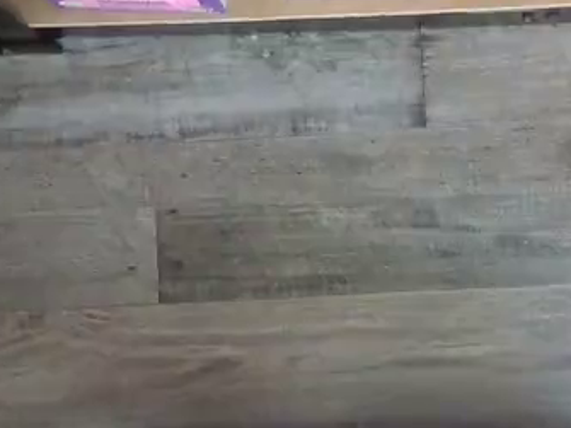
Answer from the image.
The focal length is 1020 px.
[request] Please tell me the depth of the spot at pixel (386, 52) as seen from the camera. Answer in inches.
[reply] about 35.5 inches
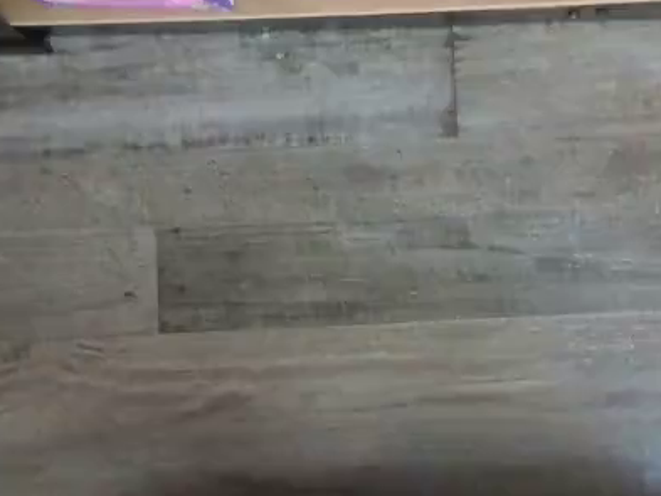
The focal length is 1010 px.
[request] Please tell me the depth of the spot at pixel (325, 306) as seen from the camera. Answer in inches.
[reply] about 30.9 inches
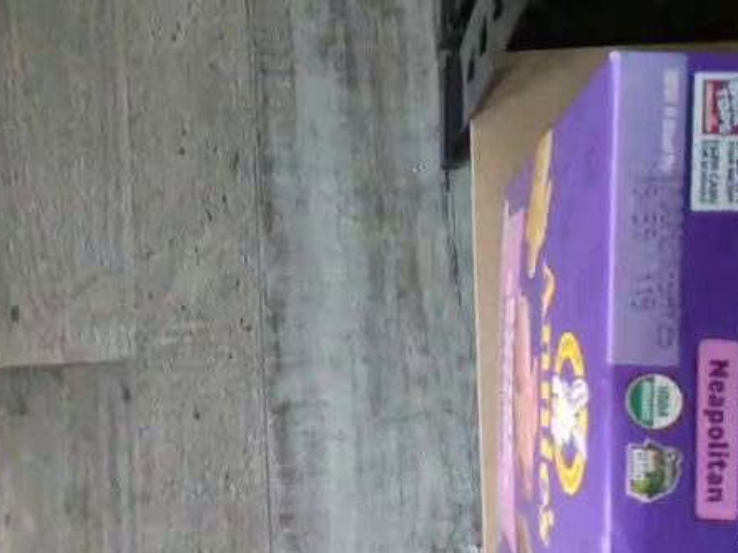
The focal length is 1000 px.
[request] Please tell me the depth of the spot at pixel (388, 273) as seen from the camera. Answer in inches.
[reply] about 17.8 inches
